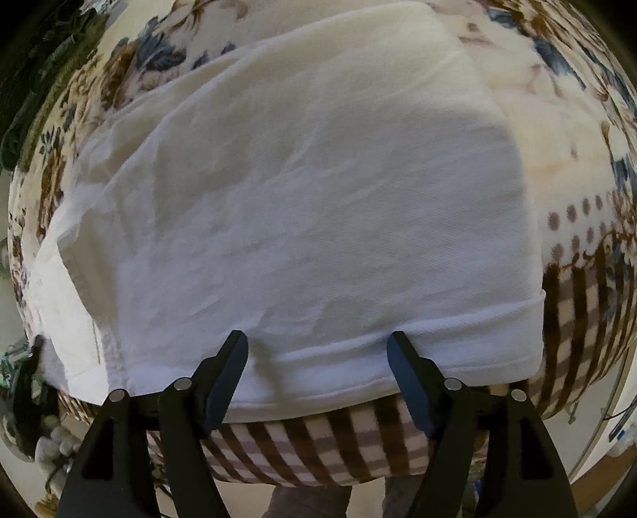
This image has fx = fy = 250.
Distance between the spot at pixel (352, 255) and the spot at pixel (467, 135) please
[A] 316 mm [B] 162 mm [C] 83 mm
[C]

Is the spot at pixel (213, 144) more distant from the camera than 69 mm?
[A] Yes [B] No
[A]

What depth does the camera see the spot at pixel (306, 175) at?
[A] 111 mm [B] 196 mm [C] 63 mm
[A]

